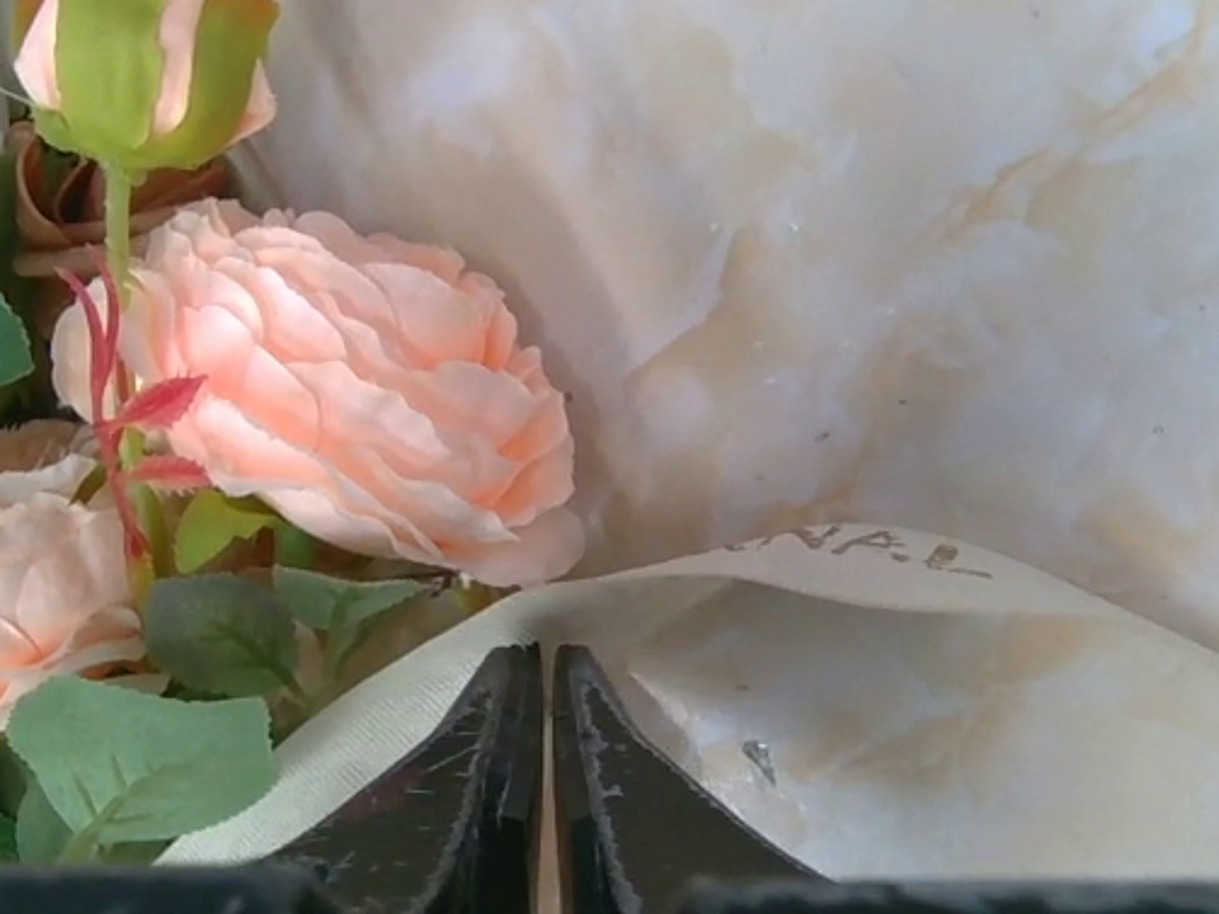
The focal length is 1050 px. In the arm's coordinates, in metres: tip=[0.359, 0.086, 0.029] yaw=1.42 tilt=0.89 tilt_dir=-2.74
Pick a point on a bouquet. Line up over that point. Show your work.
Bouquet: pixel (52, 449)
Going straight down, the gripper lands at: (593, 646)
Offset right in the image ≈ -0.061 m
Offset up in the image ≈ 0.029 m
Image right, in the arm's axes = (cos(yaw), sin(yaw)) = (cos(1.42), sin(1.42)) = (0.150, 0.989)
Image up, in the arm's axes = (-sin(yaw), cos(yaw)) = (-0.989, 0.150)
Move = offset right · image right + offset up · image up = -0.061 · (0.150, 0.989) + 0.029 · (-0.989, 0.150) = (-0.038, -0.056) m
Target = tip + move = (0.359, 0.086) + (-0.038, -0.056) = (0.321, 0.030) m
Length of the move = √((-0.038)² + (-0.056)²) = 0.068 m
Already lined up (within 0.02 m)? 0.068 ≥ 0.02, so no
